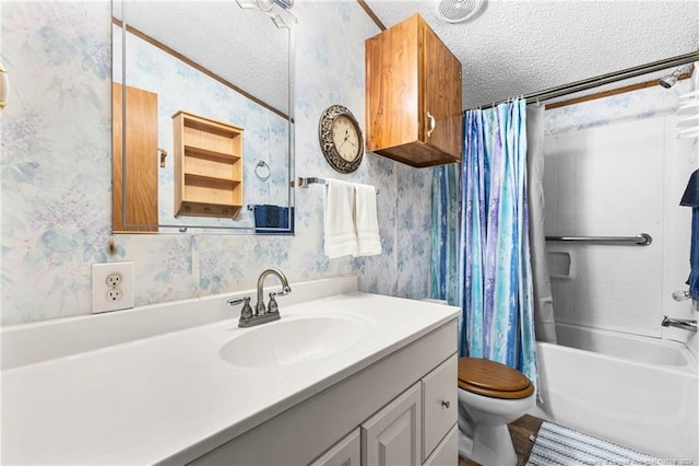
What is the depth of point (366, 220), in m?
1.239
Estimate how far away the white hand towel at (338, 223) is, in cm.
115.7
